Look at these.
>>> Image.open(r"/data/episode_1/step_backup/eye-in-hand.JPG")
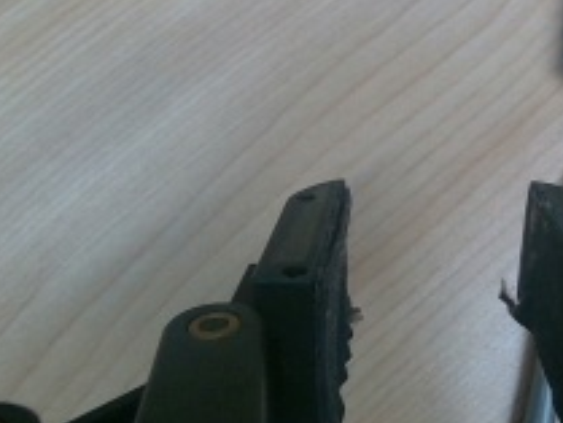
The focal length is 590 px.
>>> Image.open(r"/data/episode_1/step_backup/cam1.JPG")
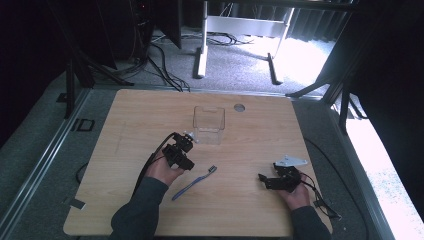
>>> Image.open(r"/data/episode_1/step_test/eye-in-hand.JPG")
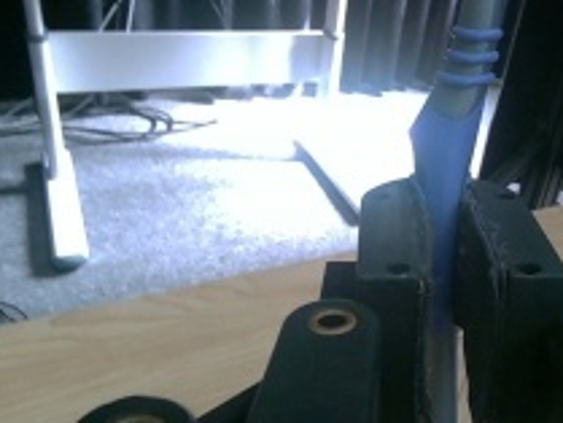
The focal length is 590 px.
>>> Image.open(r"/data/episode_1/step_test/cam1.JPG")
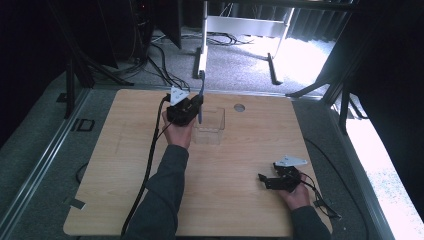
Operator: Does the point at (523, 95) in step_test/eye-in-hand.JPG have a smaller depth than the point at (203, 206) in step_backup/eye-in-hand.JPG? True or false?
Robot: false
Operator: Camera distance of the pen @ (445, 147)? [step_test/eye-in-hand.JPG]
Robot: approximately 9.1 cm
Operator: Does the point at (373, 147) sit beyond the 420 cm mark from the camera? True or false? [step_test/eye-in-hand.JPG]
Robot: false
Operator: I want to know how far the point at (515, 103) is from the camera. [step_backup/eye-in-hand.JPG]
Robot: approximately 16.6 cm
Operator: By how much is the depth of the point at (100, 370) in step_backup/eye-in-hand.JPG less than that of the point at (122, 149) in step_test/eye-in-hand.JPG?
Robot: 170.4 cm
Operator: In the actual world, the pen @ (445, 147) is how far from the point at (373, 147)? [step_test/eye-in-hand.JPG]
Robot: approximately 194.4 cm
